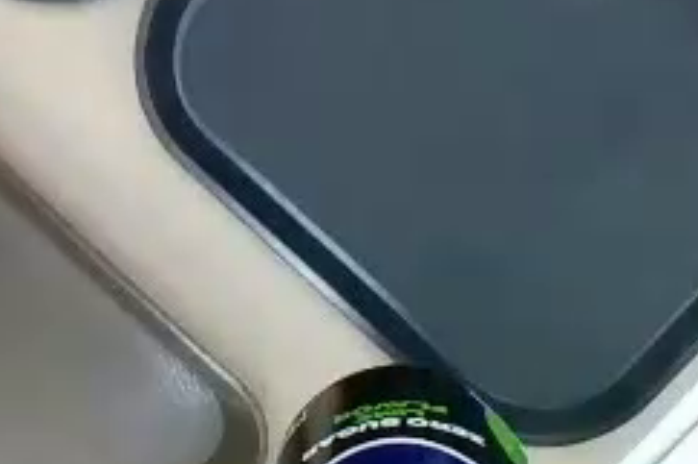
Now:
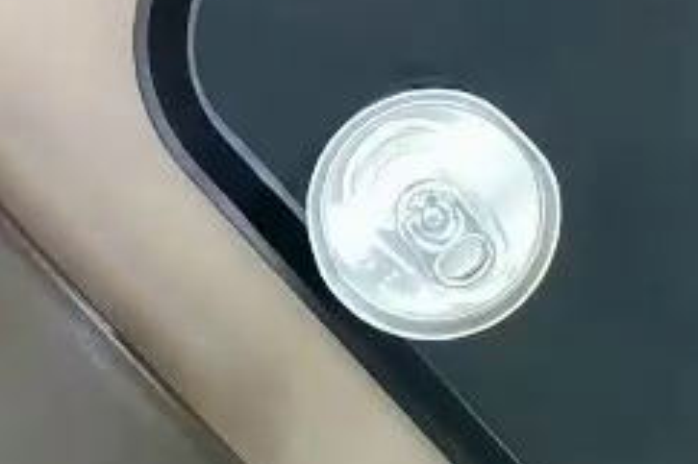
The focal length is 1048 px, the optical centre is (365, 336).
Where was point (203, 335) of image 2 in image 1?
[205, 296]
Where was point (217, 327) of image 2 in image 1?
[215, 288]
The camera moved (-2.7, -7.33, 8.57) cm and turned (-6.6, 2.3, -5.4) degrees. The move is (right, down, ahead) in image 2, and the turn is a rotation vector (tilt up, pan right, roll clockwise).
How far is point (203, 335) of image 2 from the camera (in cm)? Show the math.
Match in image 1: (205, 296)
Lens distortion: small
With the camera's turn undone = (205, 296) rotated by (6.6, -2.3, 5.4) degrees = (170, 156)
Parallax in y = 156 - 335 = -179 px
Pixels from centre = 156 - 336 = -180 px
Depth = (focal length · move down - pixels from centre · move ahead) / parallax = (1048 · (-7.33) - (-180) · 8.57) / (-179) = (-7681.84 - (-1542.6)) / (-179) = -6139.24 / (-179) = 34.3 cm
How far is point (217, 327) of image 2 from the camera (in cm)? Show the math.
Match in image 1: (215, 288)
Lens distortion: small
With the camera's turn undone = (215, 288) rotated by (6.6, -2.3, 5.4) degrees = (181, 149)
Parallax in y = 149 - 327 = -178 px
Pixels from centre = 149 - 336 = -187 px
Depth = (focal length · move down - pixels from centre · move ahead) / parallax = (1048 · (-7.33) - (-187) · 8.57) / (-178) = (-7681.84 - (-1602.59)) / (-178) = -6079.25 / (-178) = 34.2 cm
